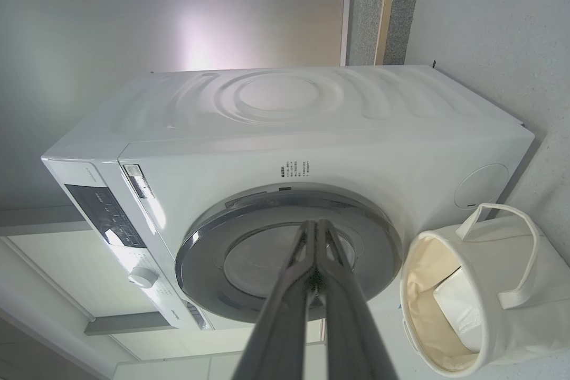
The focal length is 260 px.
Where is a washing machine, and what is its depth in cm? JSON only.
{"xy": [216, 156], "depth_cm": 39.3}
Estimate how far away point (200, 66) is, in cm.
117.5
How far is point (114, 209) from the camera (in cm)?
46.5
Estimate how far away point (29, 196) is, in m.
1.403
